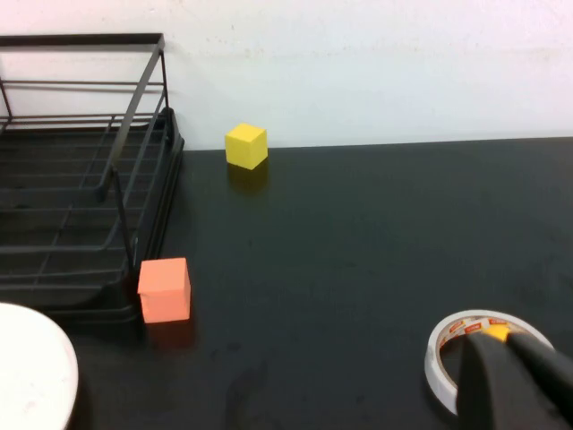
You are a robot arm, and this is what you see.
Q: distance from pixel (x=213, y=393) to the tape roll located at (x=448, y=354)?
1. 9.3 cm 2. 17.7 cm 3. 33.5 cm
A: 2
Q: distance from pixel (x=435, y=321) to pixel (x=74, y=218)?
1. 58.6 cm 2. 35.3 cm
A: 2
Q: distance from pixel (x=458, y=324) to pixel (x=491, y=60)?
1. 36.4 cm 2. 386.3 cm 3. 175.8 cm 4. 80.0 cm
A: 1
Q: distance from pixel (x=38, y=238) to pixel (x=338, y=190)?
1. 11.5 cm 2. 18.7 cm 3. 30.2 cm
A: 3
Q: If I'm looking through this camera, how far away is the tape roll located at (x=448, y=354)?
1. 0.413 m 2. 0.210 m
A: 1
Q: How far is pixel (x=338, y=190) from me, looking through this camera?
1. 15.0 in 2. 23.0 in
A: 2
